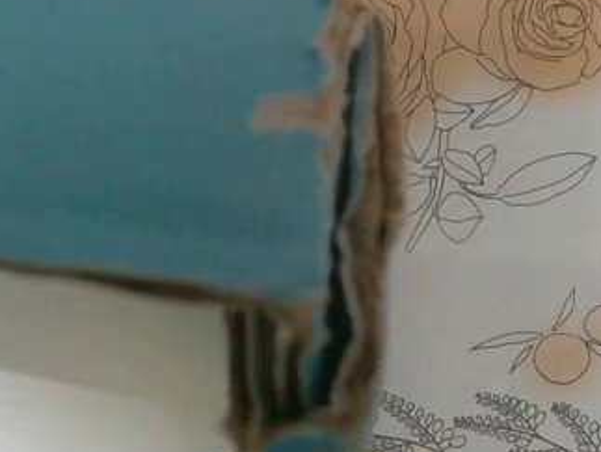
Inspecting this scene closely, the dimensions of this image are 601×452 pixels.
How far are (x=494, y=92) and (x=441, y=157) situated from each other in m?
0.02

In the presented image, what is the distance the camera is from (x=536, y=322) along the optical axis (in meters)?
0.15

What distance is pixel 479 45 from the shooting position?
141 mm

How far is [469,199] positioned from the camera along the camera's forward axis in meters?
0.14

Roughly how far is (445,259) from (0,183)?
83 mm

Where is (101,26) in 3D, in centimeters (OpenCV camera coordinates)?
(-3.6, -3.6, 12.8)

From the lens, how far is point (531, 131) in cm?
14.3

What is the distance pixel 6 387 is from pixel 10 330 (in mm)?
11

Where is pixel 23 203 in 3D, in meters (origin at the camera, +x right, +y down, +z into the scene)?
(-0.045, -0.004, 0.118)

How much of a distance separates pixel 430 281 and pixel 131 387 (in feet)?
0.20

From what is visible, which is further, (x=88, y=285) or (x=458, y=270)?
(x=458, y=270)

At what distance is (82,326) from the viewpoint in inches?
5.04

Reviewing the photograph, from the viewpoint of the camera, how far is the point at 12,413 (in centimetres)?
13.0

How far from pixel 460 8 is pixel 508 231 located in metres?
0.04

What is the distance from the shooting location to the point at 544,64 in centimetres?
14.2

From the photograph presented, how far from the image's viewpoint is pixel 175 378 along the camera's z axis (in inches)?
5.15

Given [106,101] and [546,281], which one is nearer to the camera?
[106,101]

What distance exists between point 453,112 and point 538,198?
0.96 inches

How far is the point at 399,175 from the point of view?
14.2cm

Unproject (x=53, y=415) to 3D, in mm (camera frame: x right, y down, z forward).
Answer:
(-45, 34, 131)
